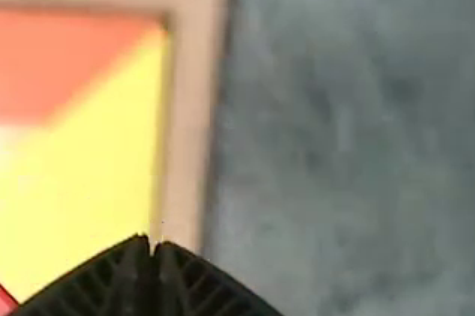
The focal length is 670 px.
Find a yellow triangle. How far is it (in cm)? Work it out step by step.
Pixel: (74, 189)
Opposite edges: (50, 124), (141, 233)
Size in the image = √((141 - 50)² + (233 - 124)²) = 142 px
True size ≈ 3.4 cm
Depth = focal length × true size / size in the image = 670 × 3.4 / 142 = 16.0 cm
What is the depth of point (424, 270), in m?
0.17
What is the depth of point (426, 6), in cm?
16.5
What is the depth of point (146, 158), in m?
0.16
